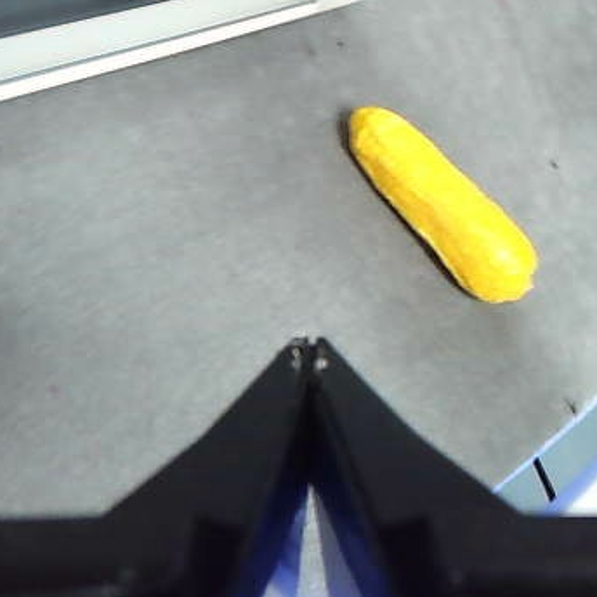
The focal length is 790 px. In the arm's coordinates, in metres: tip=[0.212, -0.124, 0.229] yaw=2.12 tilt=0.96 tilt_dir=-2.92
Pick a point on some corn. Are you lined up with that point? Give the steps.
Corn: pixel (481, 247)
Spot straight below the gripper: (67, 558)
Error right in the image ≈ 0.185 m
Error up in the image ≈ 0.154 m
Image right, in the arm's axes = (cos(yaw), sin(yaw)) = (cos(2.12), sin(2.12)) = (-0.522, 0.853)
Image up, in the arm's axes = (-sin(yaw), cos(yaw)) = (-0.853, -0.522)
Move = error right * image right + error up * image up = 0.185 * (-0.522, 0.853) + 0.154 * (-0.853, -0.522) = (-0.228, 0.077) m
Goal = tip + move = (0.212, -0.124) + (-0.228, 0.077) = (-0.016, -0.047) m
Distance to move = sqrt((-0.228)^2 + 0.077^2) = 0.241 m
Lined up (within 0.02 m)? 0.241 >= 0.02, so no
